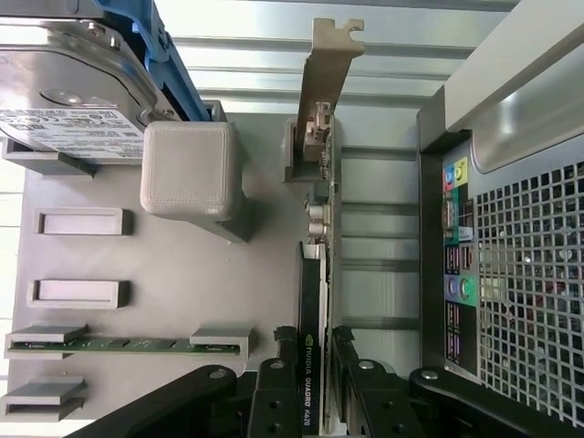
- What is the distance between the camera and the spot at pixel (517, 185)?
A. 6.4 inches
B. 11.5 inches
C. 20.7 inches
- A
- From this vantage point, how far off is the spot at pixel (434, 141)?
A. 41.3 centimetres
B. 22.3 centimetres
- B
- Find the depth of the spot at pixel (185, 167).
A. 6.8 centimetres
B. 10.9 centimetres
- B
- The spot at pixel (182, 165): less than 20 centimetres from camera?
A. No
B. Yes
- B
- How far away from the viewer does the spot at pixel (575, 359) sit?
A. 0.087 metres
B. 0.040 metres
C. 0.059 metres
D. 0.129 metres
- D
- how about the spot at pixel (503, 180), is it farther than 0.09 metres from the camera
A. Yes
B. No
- A
